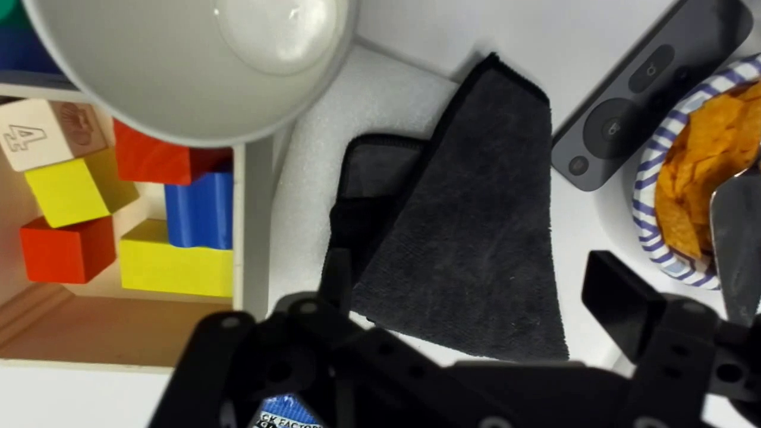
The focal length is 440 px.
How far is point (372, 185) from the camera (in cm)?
28.0
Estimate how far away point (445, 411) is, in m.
0.07
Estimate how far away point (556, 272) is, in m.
0.32
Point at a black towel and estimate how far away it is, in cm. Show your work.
Location: (440, 216)
Opposite edges: (331, 221), (549, 205)
Apparent span = √((549 − 331)² + (221 − 205)²) = 219 px
Actual span ≈ 14.3 cm
Depth = focal length × actual span / apparent span = 440 × 14.3 / 219 = 28.7 cm
